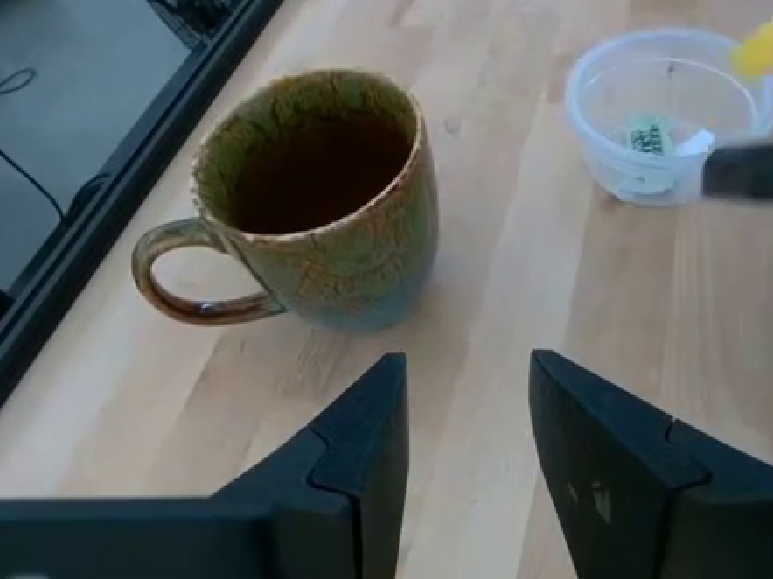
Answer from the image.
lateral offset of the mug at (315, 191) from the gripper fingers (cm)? That's 6.1 centimeters to the left.
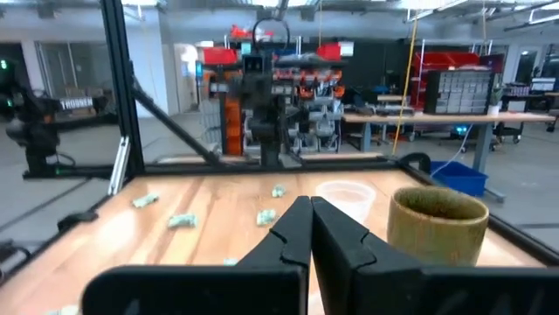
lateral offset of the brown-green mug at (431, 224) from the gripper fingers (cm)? That's 14.2 centimeters to the right.
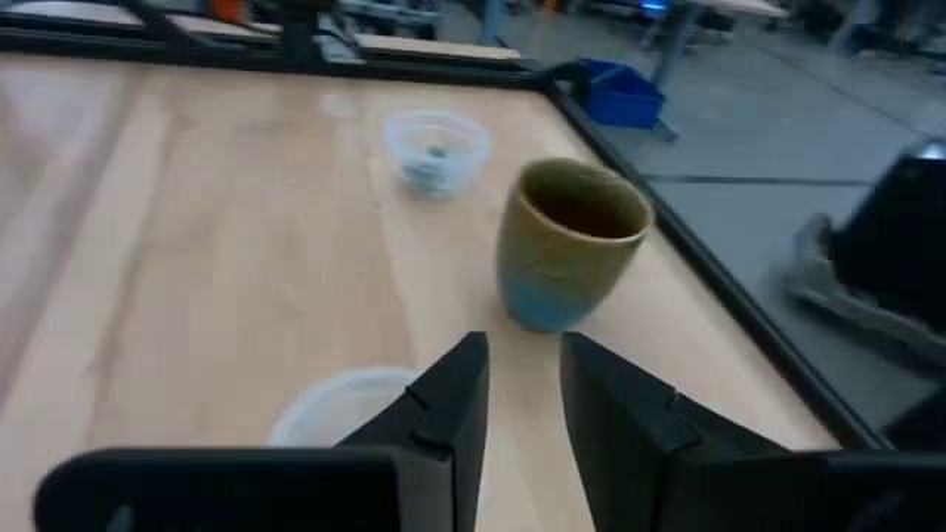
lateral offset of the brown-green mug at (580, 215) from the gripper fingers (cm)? That's 7.3 centimeters to the right.
